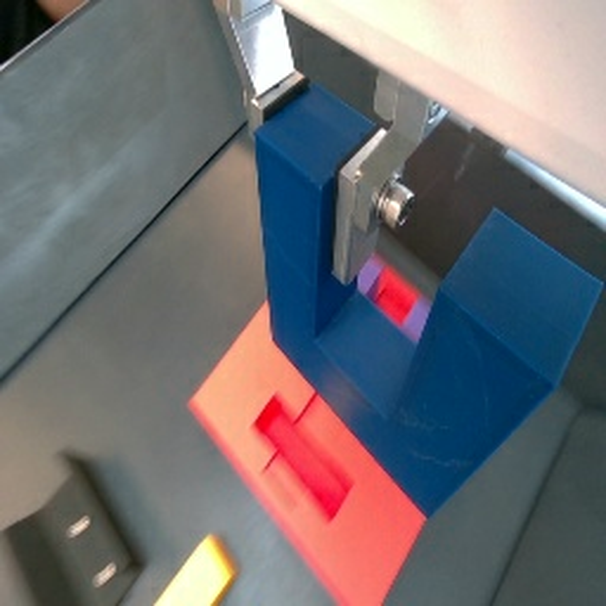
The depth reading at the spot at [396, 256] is 493 mm.
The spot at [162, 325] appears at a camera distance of 481 mm.
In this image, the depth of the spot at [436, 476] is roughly 141 mm.
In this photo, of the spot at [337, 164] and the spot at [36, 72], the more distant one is the spot at [36, 72].
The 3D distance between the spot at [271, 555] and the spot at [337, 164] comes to 357 mm.
